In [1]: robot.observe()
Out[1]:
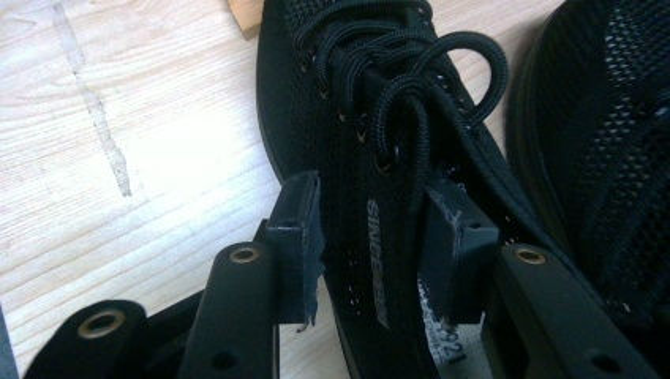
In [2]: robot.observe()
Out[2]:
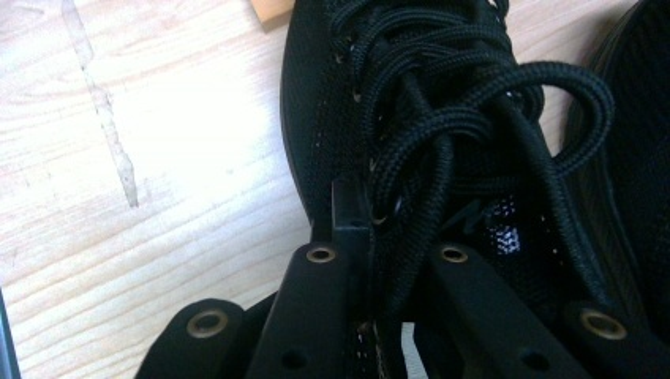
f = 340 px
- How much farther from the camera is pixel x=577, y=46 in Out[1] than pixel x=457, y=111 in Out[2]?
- 8.2 centimetres.
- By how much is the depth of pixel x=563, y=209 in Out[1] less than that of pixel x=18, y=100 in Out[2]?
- 4.2 centimetres.
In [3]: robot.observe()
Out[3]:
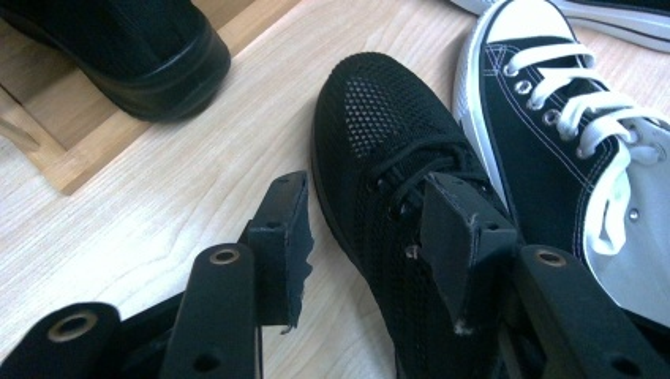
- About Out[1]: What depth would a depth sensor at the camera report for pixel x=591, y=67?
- Approx. 15.7 centimetres.
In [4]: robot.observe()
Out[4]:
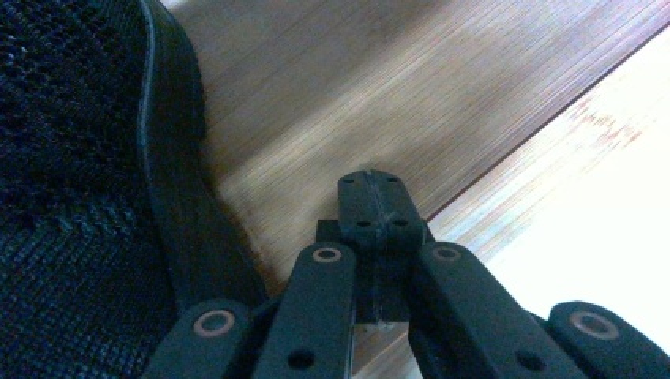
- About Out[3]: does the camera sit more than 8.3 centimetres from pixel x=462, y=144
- Yep.
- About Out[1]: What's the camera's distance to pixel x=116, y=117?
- Approx. 21.0 centimetres.
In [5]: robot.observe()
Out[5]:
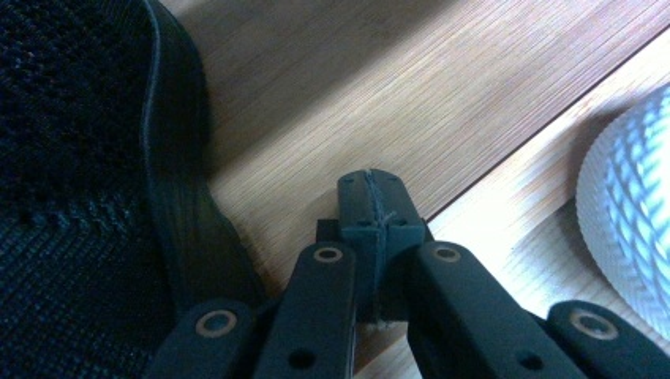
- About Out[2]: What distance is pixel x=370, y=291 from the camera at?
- Approx. 8.3 centimetres.
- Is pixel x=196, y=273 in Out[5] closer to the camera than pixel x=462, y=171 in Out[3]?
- Yep.
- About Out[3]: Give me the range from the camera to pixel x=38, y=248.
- Approx. 22.0 centimetres.
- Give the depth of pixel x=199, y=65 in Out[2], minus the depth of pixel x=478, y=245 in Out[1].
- 12.0 centimetres.
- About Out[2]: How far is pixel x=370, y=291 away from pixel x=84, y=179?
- Approx. 18.4 centimetres.
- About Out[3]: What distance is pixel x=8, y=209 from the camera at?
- Approx. 22.9 centimetres.
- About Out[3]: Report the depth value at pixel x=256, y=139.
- Approx. 24.9 centimetres.
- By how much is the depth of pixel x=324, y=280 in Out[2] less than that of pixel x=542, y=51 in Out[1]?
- 11.7 centimetres.
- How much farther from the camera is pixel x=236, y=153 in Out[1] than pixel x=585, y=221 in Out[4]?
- 9.9 centimetres.
